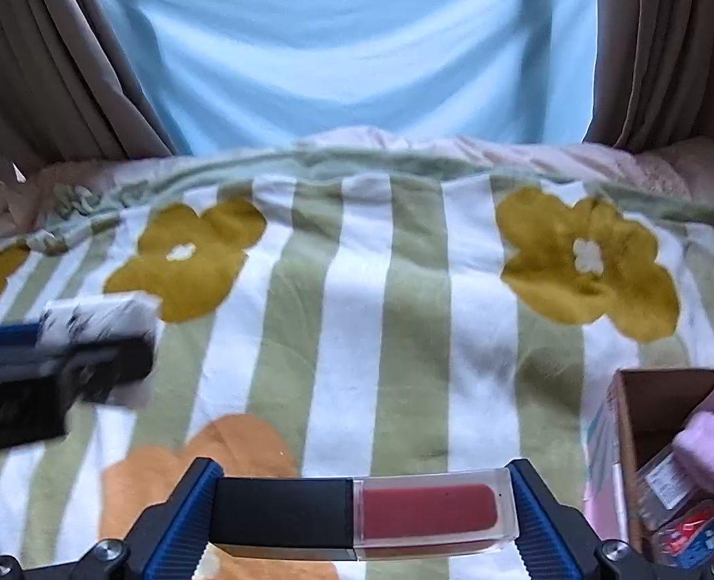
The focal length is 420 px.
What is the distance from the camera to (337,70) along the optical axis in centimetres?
88.2

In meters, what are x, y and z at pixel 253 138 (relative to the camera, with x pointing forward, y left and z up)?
(1.008, 0.265, 0.400)

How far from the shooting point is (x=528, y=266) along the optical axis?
0.486 meters

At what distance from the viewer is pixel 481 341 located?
40.3cm

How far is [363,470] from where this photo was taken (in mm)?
355

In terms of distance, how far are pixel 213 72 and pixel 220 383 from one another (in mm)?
818

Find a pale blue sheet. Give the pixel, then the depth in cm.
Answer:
[359, 30], 80.9 cm

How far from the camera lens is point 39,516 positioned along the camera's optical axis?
12.14 inches

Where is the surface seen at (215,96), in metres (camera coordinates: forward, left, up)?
(0.927, 0.351, 0.503)

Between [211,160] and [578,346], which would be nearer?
[578,346]

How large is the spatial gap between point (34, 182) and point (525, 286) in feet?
3.736

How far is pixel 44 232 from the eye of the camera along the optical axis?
0.713m

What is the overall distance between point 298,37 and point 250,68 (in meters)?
0.139

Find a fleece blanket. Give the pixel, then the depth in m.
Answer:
(426, 313), 0.429 m

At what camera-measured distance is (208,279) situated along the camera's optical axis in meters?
0.518

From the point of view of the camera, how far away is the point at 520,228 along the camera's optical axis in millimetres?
516

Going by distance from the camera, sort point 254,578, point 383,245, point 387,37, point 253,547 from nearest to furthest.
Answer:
point 253,547
point 254,578
point 383,245
point 387,37

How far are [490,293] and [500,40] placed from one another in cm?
70.9

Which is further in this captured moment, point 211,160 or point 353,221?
point 211,160
